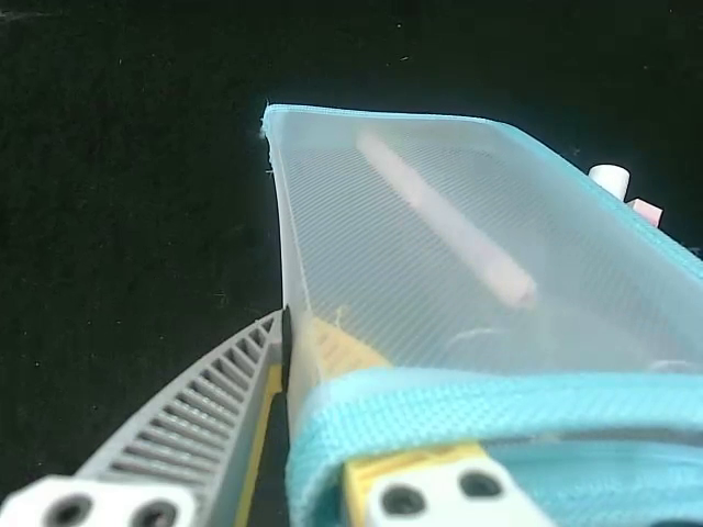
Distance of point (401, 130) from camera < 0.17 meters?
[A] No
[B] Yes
A
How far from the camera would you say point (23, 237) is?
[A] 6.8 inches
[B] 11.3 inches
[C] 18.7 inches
B
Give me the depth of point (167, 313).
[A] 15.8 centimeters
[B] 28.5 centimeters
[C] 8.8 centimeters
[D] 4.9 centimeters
B
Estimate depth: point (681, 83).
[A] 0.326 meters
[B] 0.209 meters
A
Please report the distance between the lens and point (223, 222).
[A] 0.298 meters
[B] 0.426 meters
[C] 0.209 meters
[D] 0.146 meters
A
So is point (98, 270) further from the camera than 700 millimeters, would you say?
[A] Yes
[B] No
B
